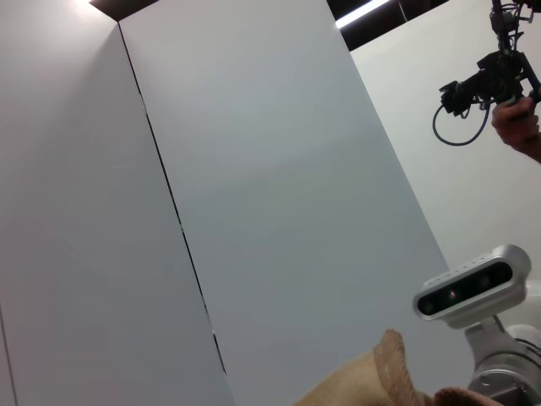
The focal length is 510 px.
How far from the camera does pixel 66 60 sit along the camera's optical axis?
33.80 inches

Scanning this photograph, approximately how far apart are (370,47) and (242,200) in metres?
1.594

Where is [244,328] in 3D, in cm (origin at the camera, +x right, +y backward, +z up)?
(-3.5, -90.8, -21.7)

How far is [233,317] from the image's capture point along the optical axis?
3.008ft

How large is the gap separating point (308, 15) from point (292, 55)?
76 mm

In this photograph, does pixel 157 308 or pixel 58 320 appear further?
pixel 157 308

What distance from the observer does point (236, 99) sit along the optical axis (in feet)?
3.165

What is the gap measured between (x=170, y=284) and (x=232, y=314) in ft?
0.424

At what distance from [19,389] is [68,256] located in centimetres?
19.0

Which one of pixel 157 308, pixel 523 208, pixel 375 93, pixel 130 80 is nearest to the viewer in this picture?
pixel 157 308

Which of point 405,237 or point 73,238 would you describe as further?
point 405,237

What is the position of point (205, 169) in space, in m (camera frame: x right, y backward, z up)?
(-0.111, -0.971, 0.067)

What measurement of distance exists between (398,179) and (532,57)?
1.363 m

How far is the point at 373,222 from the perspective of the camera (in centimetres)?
86.2

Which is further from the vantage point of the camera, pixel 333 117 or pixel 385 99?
pixel 385 99

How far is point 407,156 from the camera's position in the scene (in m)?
2.140

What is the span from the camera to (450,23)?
2174mm

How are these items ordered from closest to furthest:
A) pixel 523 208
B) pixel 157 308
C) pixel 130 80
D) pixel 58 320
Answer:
pixel 58 320 < pixel 157 308 < pixel 130 80 < pixel 523 208

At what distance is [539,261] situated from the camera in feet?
6.244

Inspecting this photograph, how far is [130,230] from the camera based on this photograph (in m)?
0.828

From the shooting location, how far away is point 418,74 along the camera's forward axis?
2.183m

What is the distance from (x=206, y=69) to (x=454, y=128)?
1398 mm

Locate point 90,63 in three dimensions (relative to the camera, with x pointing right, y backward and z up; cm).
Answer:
(-30.9, -92.3, 25.3)
